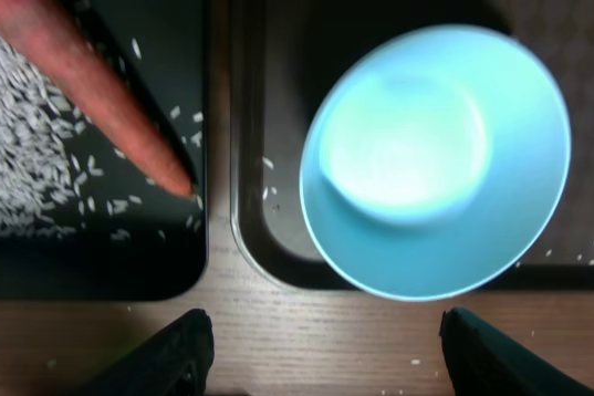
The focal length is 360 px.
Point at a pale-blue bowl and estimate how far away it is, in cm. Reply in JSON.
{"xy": [421, 261], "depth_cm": 19.1}
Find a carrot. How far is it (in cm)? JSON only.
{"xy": [35, 25], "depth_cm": 13.5}
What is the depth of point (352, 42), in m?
0.17
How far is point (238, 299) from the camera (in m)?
0.22
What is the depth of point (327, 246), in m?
0.16
